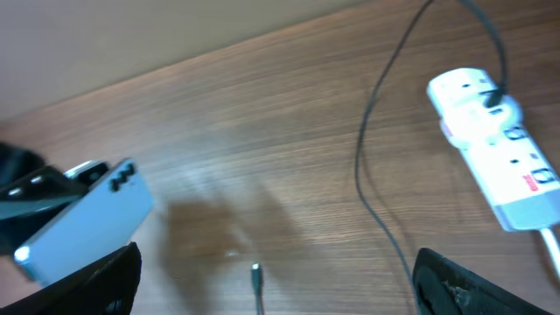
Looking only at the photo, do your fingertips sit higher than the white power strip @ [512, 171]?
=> No.
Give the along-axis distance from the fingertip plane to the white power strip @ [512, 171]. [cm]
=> The white power strip @ [512, 171]: 20.8 cm.
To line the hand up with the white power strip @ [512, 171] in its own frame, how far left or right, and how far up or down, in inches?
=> It's 10.2 in right and 2.9 in down.
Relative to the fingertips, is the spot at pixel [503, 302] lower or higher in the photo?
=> In the photo, the spot at pixel [503, 302] appears lower than the fingertips.
